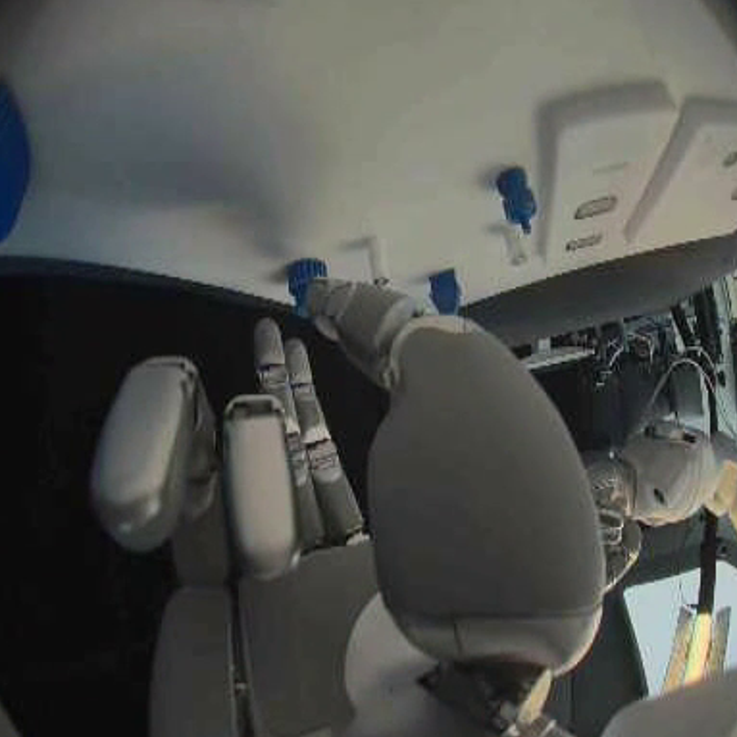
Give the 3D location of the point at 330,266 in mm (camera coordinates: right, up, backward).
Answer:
(-22, 47, -145)

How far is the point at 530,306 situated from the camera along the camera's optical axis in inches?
11.20

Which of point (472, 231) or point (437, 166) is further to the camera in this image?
point (472, 231)

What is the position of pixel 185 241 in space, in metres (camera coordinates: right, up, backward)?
(-0.080, 0.046, -0.093)

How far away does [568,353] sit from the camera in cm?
124.5

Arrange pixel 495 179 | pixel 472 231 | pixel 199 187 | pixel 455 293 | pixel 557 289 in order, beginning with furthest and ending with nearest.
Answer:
1. pixel 557 289
2. pixel 455 293
3. pixel 472 231
4. pixel 495 179
5. pixel 199 187

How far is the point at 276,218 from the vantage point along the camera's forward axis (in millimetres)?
99

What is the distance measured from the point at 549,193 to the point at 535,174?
0.010 m

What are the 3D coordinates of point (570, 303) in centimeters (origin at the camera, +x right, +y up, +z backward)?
(27.0, 7.5, -28.3)

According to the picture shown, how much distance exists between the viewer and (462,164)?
0.086m

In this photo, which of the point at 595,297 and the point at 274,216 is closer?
the point at 274,216

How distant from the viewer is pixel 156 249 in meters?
0.089

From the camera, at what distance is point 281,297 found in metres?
0.165

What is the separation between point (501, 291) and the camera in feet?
0.722

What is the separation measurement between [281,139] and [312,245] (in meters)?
0.057

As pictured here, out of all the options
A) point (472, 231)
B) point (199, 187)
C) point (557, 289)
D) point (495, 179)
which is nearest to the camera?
point (199, 187)

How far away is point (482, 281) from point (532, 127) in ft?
0.446

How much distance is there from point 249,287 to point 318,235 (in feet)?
0.186

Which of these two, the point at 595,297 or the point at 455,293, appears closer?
the point at 455,293

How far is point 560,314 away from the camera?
13.23 inches

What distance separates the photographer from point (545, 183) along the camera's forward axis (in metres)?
0.088

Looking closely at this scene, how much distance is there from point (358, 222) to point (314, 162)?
0.125 ft

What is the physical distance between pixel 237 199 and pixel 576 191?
0.464 ft
